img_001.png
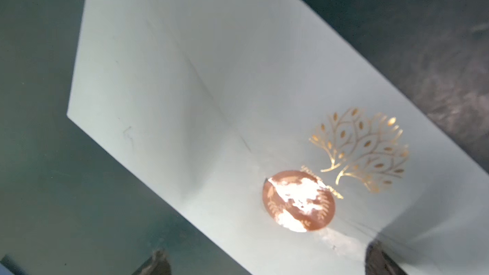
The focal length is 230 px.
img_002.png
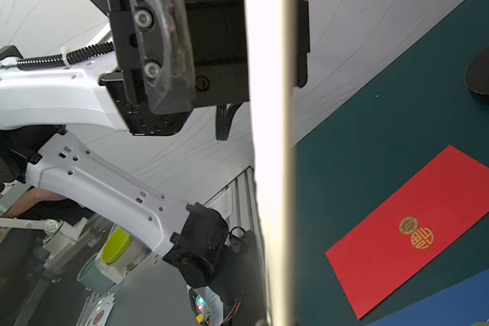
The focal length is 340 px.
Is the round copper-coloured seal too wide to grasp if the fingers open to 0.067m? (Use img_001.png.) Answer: no
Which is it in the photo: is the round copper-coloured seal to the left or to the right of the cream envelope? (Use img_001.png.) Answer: right
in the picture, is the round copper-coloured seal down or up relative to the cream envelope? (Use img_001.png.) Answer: down
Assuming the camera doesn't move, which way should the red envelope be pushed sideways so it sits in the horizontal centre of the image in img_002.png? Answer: left
